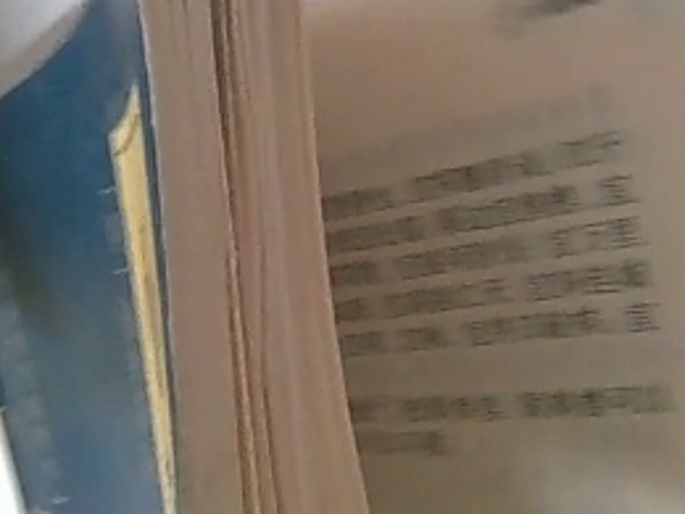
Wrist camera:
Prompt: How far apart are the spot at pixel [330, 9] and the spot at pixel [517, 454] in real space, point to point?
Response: 59 millimeters

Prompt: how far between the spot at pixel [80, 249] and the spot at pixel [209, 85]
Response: 89 millimeters

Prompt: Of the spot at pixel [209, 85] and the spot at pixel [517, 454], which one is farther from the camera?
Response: the spot at pixel [517, 454]

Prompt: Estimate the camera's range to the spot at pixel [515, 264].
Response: 121 millimeters

